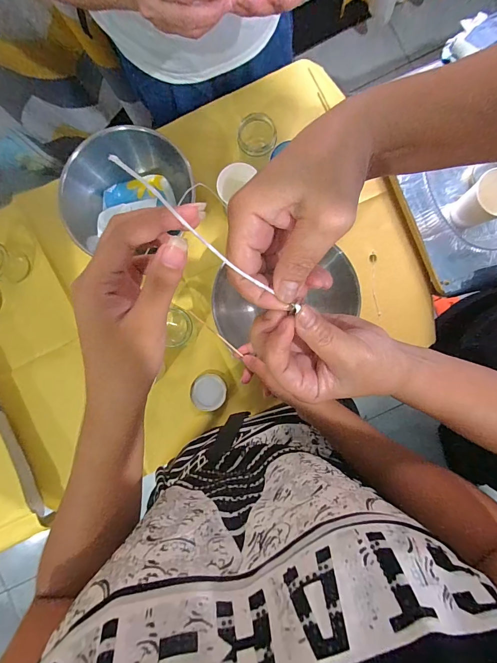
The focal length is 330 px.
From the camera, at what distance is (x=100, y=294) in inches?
7.30

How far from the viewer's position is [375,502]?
221 millimetres

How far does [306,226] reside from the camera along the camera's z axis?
191mm

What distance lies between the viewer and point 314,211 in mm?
185

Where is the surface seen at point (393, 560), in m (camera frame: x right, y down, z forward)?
(0.077, 0.122, 0.177)

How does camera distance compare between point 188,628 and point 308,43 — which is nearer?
point 188,628

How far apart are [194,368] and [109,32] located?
0.60 meters

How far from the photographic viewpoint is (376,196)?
0.63 metres

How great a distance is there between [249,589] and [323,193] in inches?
9.15

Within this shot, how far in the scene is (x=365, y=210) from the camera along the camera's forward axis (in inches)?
24.69

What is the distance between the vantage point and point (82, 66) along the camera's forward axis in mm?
972

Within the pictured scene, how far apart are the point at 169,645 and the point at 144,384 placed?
5.31 inches

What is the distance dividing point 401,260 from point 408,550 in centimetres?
54.6

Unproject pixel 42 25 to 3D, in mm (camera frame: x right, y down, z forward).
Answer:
(-499, -740, 805)

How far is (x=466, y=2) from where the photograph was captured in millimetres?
1256

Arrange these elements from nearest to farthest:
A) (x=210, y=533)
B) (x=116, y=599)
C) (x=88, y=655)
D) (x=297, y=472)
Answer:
(x=88, y=655) < (x=116, y=599) < (x=210, y=533) < (x=297, y=472)

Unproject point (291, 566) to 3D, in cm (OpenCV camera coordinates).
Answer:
(2.5, 13.7, 19.3)

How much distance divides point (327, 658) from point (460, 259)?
2.017 feet

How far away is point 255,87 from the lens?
2.183 feet

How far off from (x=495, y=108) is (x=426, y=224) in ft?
1.35

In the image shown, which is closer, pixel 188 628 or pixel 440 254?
pixel 188 628

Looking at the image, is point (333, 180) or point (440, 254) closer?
point (333, 180)

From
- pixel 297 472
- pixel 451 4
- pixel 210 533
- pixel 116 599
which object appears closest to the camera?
pixel 116 599
